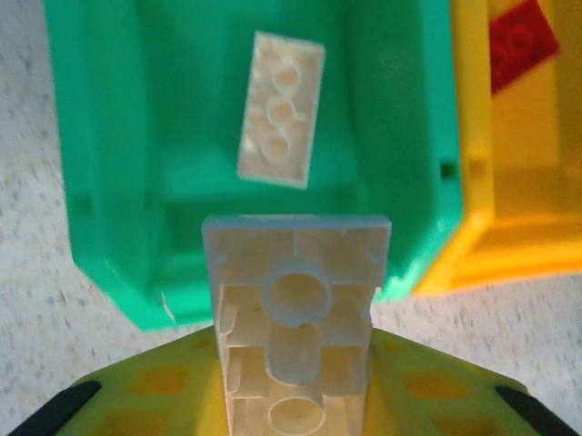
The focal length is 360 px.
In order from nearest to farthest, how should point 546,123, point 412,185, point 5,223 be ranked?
point 412,185 < point 5,223 < point 546,123

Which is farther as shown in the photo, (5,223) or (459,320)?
(459,320)

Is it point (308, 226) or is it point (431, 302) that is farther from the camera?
point (431, 302)

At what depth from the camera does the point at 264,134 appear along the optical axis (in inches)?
6.28

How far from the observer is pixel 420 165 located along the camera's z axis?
121 mm

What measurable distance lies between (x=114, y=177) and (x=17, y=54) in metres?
0.110

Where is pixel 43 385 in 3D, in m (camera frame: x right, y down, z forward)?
(-0.125, 0.085, 0.177)

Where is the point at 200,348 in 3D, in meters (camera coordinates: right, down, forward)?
(-0.020, 0.028, 0.076)

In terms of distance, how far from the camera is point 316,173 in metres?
0.185

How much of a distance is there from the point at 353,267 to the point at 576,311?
0.223 meters

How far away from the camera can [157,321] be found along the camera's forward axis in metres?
0.144

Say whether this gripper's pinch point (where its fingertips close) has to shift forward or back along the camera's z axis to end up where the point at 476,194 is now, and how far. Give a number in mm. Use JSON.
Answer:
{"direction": "forward", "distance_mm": 21}

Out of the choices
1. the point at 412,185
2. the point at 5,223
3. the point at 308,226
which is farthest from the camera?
the point at 5,223

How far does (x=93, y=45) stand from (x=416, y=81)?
10.2 cm

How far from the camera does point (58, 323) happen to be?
0.176 meters

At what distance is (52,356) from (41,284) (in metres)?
0.037

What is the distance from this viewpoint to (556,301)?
0.212m

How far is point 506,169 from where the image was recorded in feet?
0.642

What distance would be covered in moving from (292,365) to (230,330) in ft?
0.048

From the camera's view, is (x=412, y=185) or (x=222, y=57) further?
(x=222, y=57)

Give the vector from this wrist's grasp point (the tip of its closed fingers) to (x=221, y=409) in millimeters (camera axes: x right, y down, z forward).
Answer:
(-16, 8, -16)

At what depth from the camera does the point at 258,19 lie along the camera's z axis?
0.175 meters

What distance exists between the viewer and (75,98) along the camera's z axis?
0.325ft

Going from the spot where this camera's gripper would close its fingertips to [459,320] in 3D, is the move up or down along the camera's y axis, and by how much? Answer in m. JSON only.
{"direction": "down", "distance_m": 0.025}

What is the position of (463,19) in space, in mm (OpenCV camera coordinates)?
(54, -62, 110)

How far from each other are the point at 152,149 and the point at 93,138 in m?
0.059

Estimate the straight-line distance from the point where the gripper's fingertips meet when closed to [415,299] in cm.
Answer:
12.8
